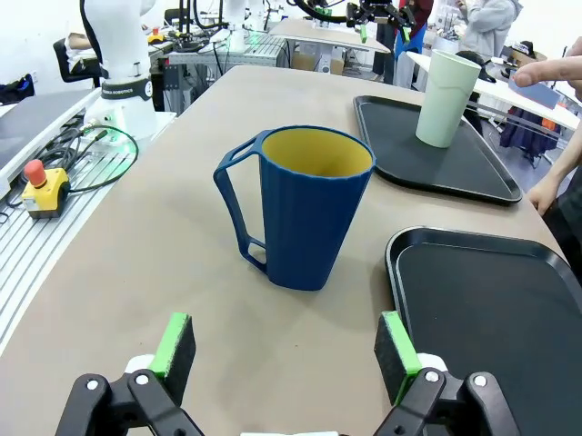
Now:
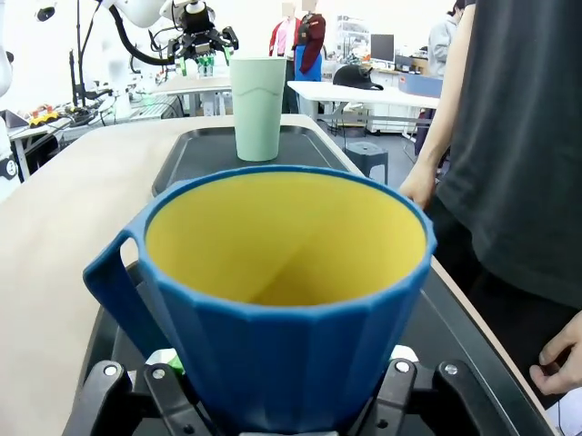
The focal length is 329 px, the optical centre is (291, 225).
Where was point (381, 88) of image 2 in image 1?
[494, 81]
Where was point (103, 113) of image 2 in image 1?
[216, 44]
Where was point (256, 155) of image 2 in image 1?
[437, 142]
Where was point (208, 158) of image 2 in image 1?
[392, 132]
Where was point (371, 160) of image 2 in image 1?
hidden
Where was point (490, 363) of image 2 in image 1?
out of view
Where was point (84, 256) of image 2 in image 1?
hidden
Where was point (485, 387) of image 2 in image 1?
out of view
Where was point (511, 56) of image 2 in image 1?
out of view
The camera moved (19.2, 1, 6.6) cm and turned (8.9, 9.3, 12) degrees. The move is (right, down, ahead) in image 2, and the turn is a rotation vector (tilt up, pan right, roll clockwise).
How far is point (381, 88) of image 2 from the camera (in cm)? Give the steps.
Same point in image 1: (494, 81)
Lens distortion: too large to triangulate
Depth: about 152.5 cm
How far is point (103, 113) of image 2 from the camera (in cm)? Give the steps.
Same point in image 1: (216, 44)
Lens distortion: too large to triangulate
Depth: about 150.8 cm
